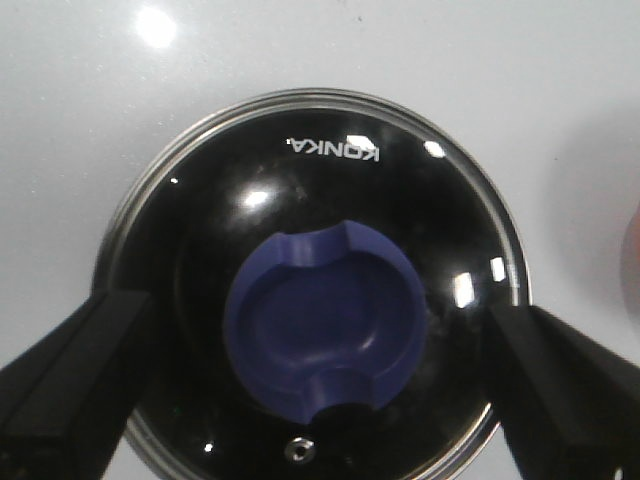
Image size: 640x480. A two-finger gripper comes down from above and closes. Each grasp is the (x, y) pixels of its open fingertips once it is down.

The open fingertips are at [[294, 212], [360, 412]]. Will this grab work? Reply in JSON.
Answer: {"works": true}

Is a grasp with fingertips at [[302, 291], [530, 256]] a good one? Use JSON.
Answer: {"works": false, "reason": "finger_hits_object"}

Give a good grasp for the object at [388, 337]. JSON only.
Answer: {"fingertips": [[208, 328], [442, 292]]}

